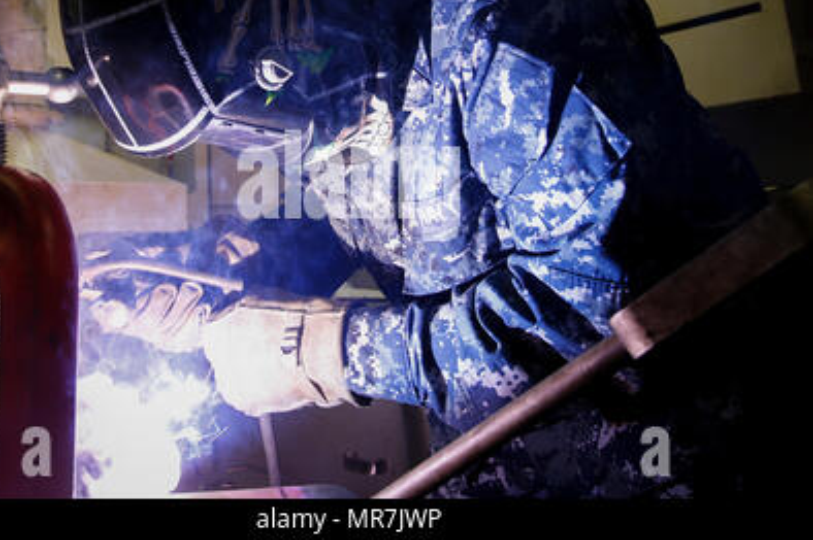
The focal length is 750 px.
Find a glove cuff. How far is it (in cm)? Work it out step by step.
Location: (324, 359)
Edge pixels: (320, 312), (331, 407)
Apparent span = √((331 − 320)² + (407 − 312)²) = 96 px
Physical span ≈ 9.2 cm
Depth = focal length × physical span ÷ apparent span = 750 × 9.2 ÷ 96 = 71.9 cm
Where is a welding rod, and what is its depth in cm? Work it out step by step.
Location: (166, 273)
Edge pixels: (81, 268), (242, 283)
Apparent span = √((242 − 81)² + (283 − 268)²) = 162 px
Physical span ≈ 18.5 cm
Depth = focal length × physical span ÷ apparent span = 750 × 18.5 ÷ 162 = 85.6 cm
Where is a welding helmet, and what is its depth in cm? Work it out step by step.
Location: (219, 34)
Edge pixels: (67, 34), (364, 34)
Apparent span = 364 − 67 = 297 px
Physical span ≈ 30.8 cm
Depth = focal length × physical span ÷ apparent span = 750 × 30.8 ÷ 297 = 77.8 cm
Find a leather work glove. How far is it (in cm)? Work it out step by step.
Location: (277, 355)
Edge pixels: (205, 351), (341, 359)
Apparent span = √((341 − 205)² + (359 − 351)²) = 136 px
Physical span ≈ 13.5 cm
Depth = focal length × physical span ÷ apparent span = 750 × 13.5 ÷ 136 = 74.4 cm
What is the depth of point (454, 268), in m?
0.782
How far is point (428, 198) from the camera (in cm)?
80.5
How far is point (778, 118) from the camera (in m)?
1.042
